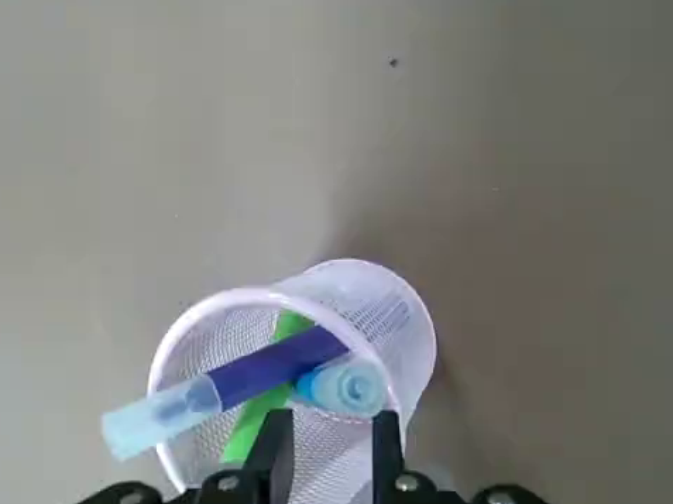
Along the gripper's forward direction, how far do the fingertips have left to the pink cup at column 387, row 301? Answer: 6.9 cm
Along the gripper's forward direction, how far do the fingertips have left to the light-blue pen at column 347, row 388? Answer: 3.2 cm
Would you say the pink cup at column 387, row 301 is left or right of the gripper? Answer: right
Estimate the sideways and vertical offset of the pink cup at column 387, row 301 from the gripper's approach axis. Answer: right: 1.7 cm; up: 2.6 cm
